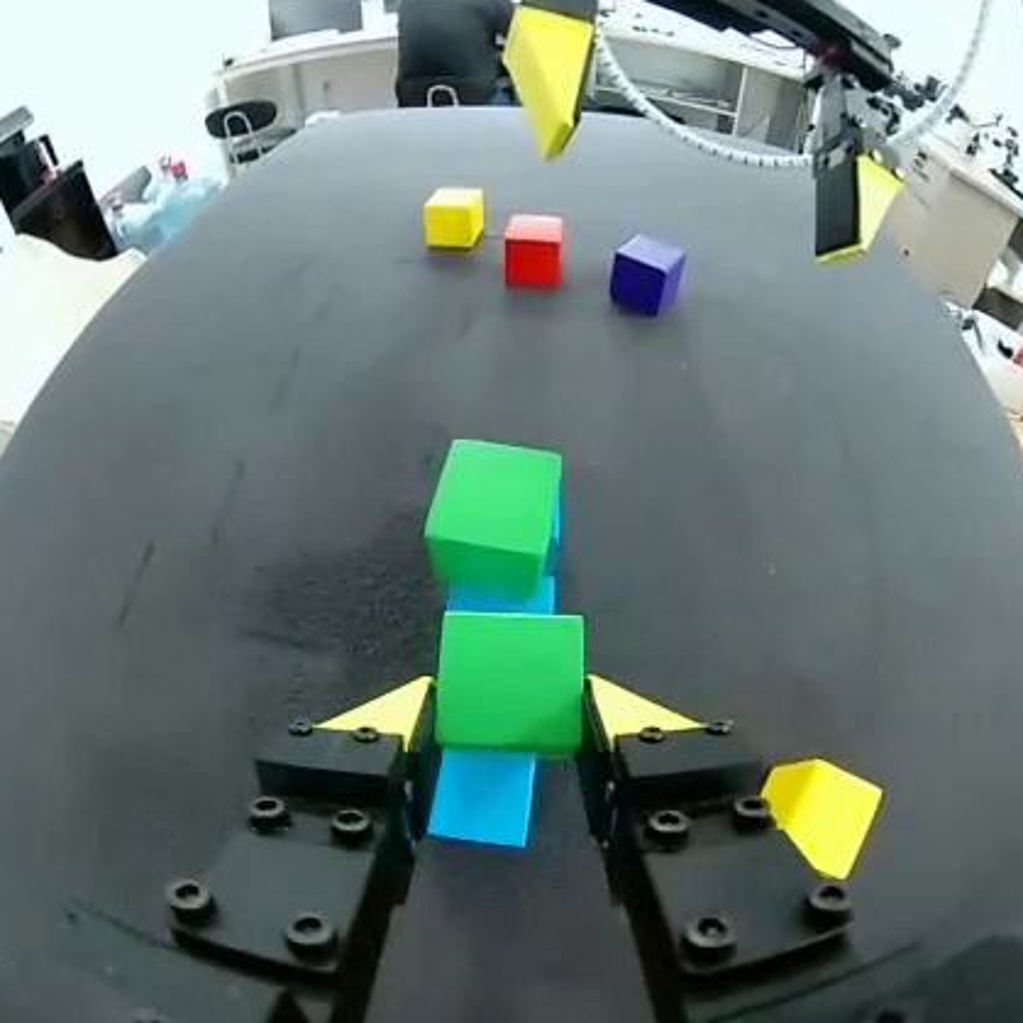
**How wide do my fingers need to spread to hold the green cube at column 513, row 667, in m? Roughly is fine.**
In reality, the green cube at column 513, row 667 is 0.03 m wide.

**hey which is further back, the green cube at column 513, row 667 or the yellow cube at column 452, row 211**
Between the yellow cube at column 452, row 211 and the green cube at column 513, row 667, the one that lies farther from the camera is the yellow cube.

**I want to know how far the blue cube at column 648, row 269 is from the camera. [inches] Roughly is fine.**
Along the camera's viewing axis, the blue cube at column 648, row 269 is 10 in out.

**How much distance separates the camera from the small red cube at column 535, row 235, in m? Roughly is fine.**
The estimated depth of the small red cube at column 535, row 235 from the camera is 0.25 m.

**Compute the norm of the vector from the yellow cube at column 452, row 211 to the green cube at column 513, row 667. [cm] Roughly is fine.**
The 3D distance between the yellow cube at column 452, row 211 and the green cube at column 513, row 667 comes to 27 cm.

